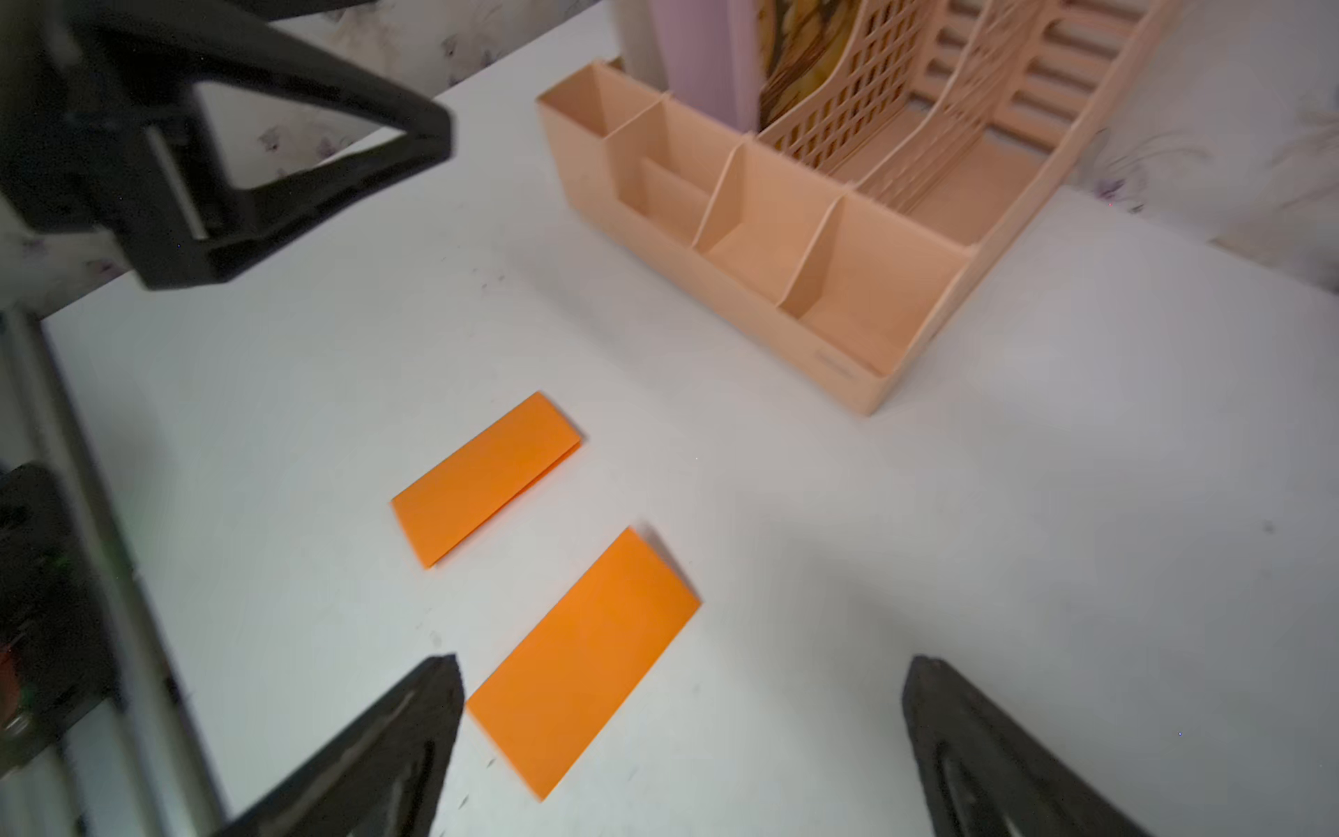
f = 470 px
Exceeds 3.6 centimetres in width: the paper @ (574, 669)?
Yes.

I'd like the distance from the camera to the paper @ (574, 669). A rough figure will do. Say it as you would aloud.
Twenty-six centimetres.

